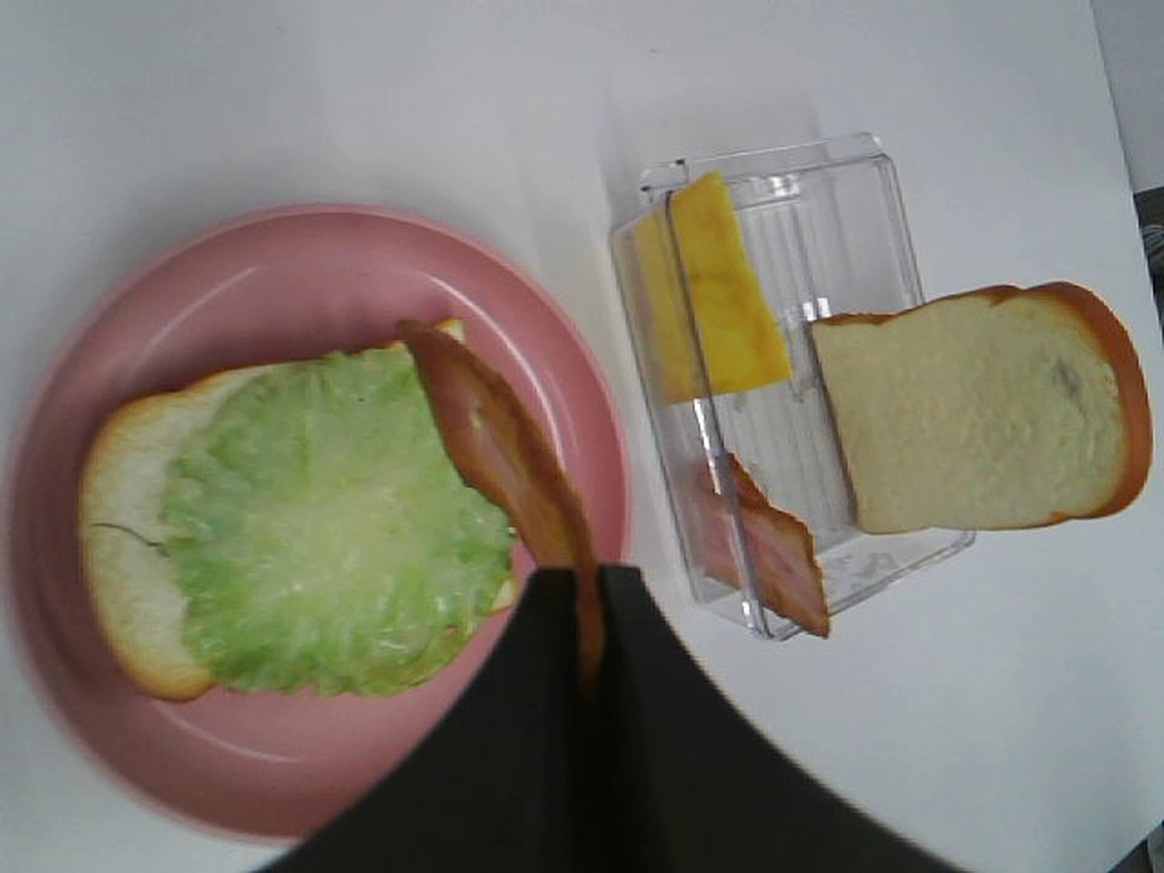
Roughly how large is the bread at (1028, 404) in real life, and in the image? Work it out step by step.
Physical size ≈ 13.4 cm
Endpoints: (838, 440), (1142, 383)
Size in pixels = sqrt((1142 - 838)^2 + (440 - 383)^2) = 309 px
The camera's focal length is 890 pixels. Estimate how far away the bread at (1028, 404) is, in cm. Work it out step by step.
Distance from the camera = focal length * physical size / size in pixels = 890 * 13.4 / 309 = 38.6 cm
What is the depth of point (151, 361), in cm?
29.2
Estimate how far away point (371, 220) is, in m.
0.313
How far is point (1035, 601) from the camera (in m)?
0.515
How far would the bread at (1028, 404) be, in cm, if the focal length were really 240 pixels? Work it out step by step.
Distance from the camera = focal length * physical size / size in pixels = 240 * 13.4 / 309 = 10.4 cm
